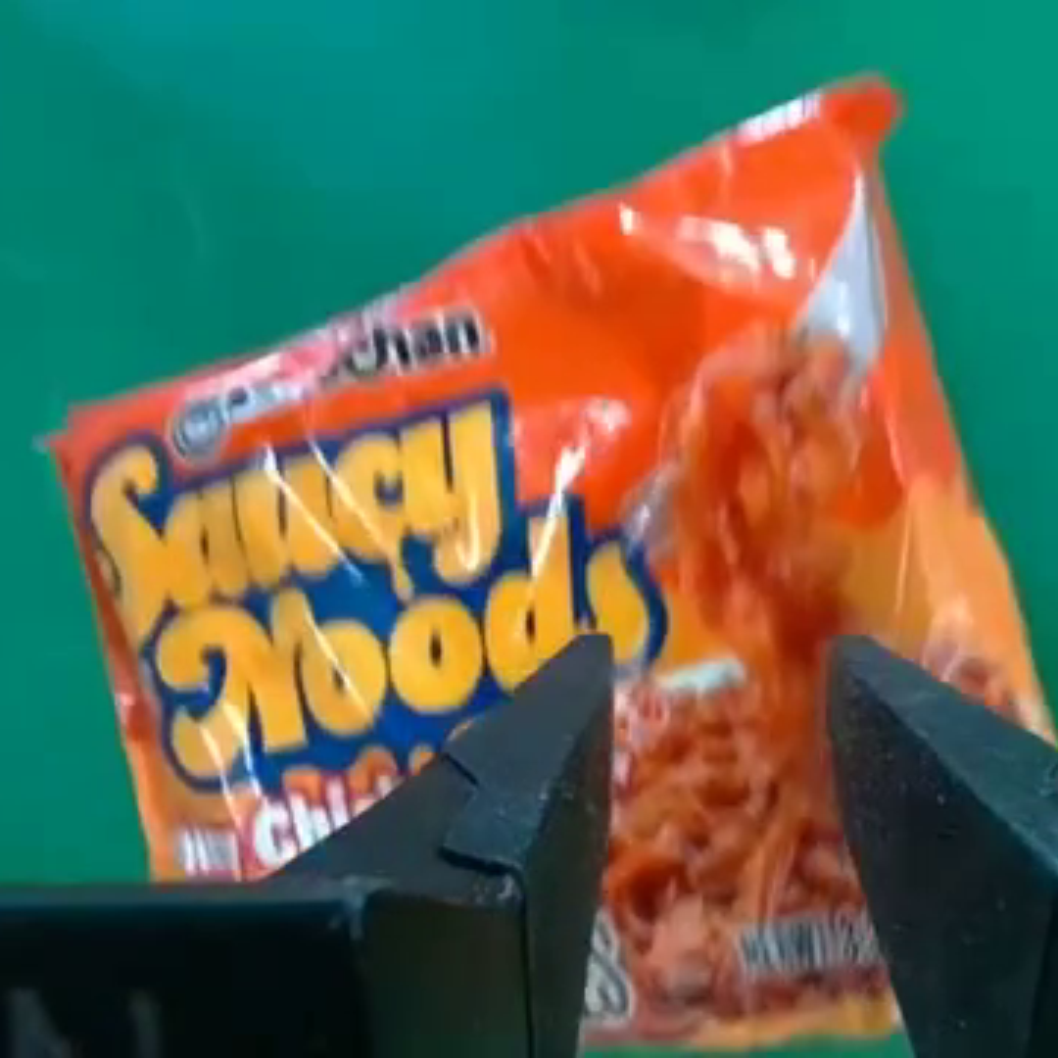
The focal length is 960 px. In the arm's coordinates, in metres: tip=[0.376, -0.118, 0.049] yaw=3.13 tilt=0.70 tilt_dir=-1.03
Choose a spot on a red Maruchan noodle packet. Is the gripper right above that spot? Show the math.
Red Maruchan noodle packet: pixel (612, 439)
Going straight down, the gripper lands at: (772, 693)
Offset right in the image ~ -0.017 m
Offset up in the image ~ 0.032 m
Image right, in the arm's axes = (cos(yaw), sin(yaw)) = (cos(3.13), sin(3.13)) = (-1.000, 0.012)
Image up, in the arm's axes = (-sin(yaw), cos(yaw)) = (-0.012, -1.000)
Move = offset right * image right + offset up * image up = -0.017 * (-1.000, 0.012) + 0.032 * (-0.012, -1.000) = (0.017, -0.032) m
Target = tip + move = (0.376, -0.118) + (0.017, -0.032) = (0.393, -0.150) m
Distance to move = sqrt(0.017**2 + (-0.032)**2) = 0.036 m
Lined up (within 0.02 m)? 0.036 >= 0.02, so no
